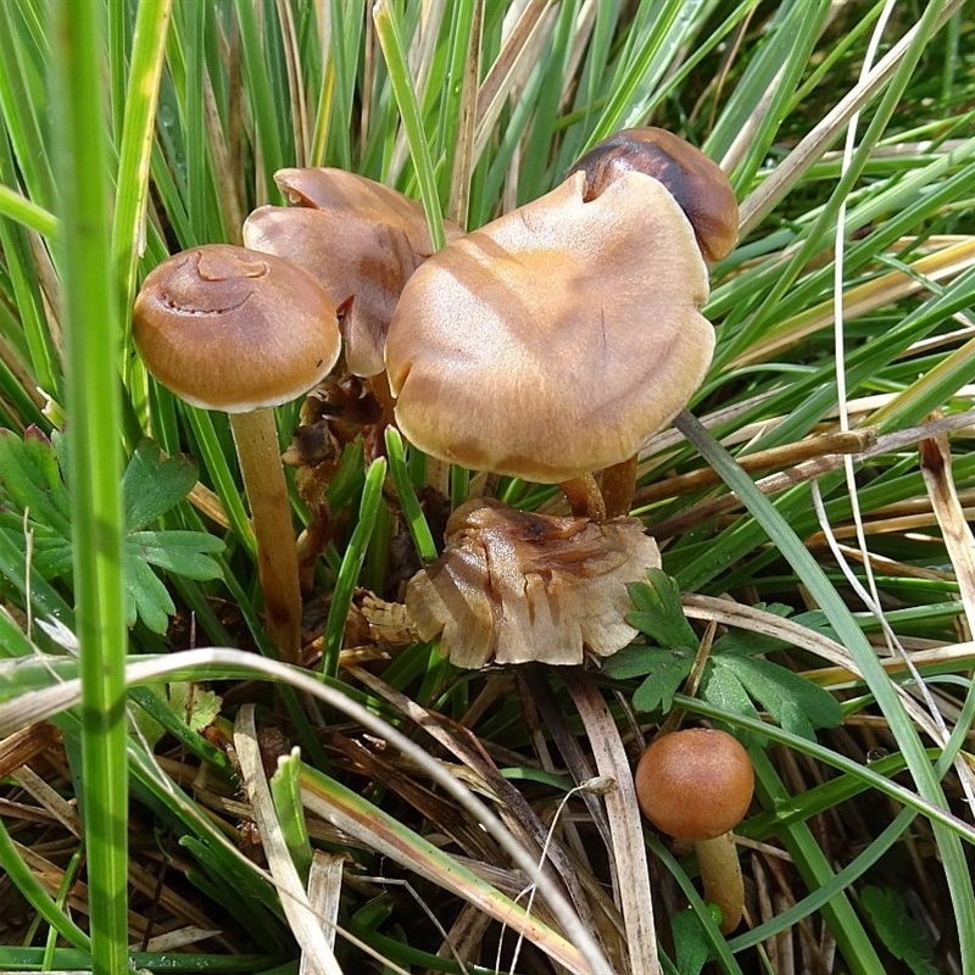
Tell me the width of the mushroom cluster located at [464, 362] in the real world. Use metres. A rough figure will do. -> 0.08 metres.
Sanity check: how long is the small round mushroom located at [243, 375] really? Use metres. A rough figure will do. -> 0.06 metres.
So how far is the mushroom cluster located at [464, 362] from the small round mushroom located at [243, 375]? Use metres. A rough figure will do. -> 0.03 metres.
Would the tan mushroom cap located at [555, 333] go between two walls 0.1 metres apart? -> Yes.
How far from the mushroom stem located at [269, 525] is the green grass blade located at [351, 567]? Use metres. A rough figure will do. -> 0.02 metres.
